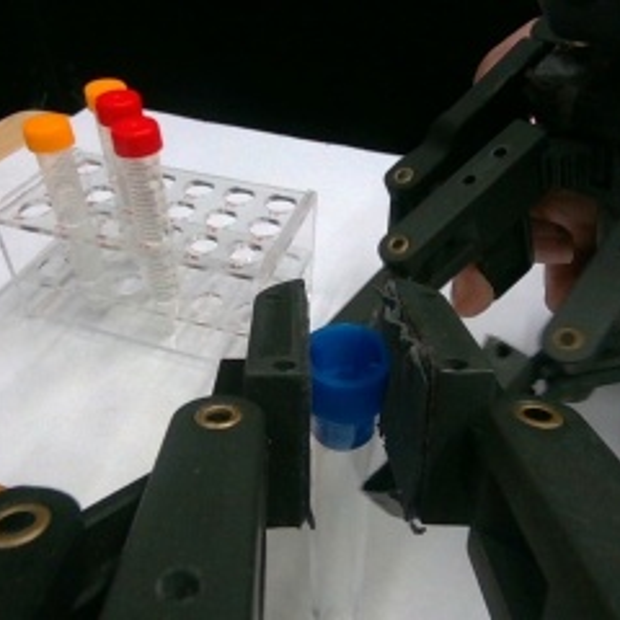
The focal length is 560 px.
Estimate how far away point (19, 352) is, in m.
0.31
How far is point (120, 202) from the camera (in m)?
0.30
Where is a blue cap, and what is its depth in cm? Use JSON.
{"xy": [347, 373], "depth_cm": 9.1}
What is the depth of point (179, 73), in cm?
112.1
